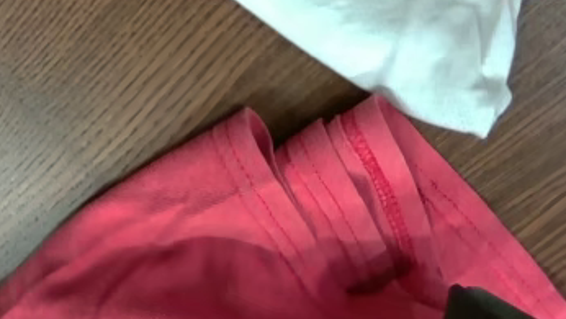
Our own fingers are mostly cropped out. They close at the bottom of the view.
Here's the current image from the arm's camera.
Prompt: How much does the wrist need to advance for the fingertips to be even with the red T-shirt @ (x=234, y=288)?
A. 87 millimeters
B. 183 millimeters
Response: A

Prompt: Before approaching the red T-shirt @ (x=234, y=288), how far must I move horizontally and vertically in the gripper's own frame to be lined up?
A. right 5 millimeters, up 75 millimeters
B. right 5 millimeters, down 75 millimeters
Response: B

